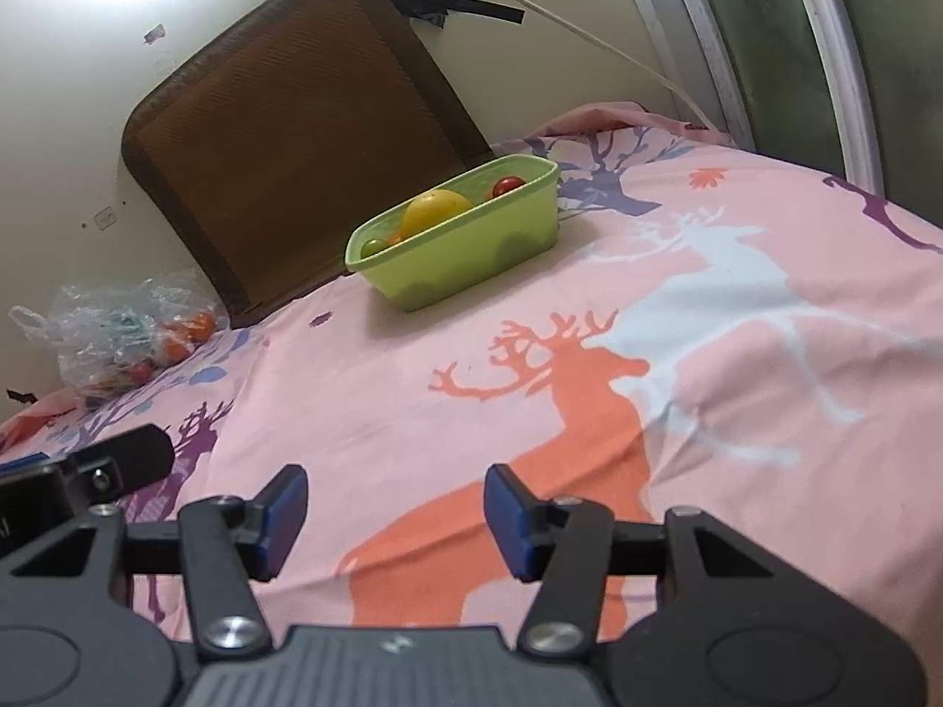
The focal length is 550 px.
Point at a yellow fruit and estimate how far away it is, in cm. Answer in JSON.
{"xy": [432, 207], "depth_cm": 39.9}
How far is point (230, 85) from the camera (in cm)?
59.3
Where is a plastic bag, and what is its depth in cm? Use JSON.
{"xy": [115, 338], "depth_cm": 65.8}
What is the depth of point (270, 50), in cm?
57.4
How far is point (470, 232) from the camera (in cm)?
37.0
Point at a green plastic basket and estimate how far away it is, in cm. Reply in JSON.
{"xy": [501, 233], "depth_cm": 37.6}
